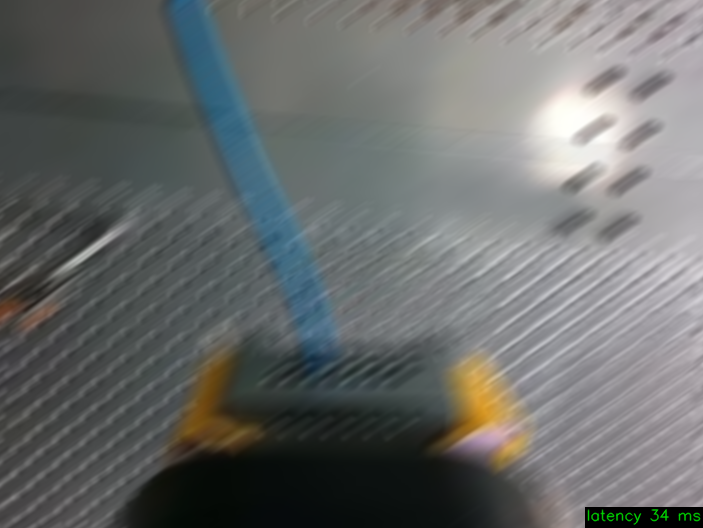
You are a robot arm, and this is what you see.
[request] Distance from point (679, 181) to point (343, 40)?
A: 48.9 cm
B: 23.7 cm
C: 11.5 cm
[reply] B: 23.7 cm
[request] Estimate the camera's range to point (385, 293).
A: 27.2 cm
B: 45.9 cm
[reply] B: 45.9 cm
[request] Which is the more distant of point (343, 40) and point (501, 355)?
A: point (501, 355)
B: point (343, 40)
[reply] A: point (501, 355)
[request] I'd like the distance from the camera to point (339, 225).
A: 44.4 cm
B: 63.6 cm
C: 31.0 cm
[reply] A: 44.4 cm
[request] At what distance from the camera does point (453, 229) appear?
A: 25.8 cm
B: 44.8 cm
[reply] B: 44.8 cm
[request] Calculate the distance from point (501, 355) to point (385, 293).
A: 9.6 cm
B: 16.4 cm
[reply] A: 9.6 cm
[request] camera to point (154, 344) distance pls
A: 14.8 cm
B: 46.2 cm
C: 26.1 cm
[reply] B: 46.2 cm
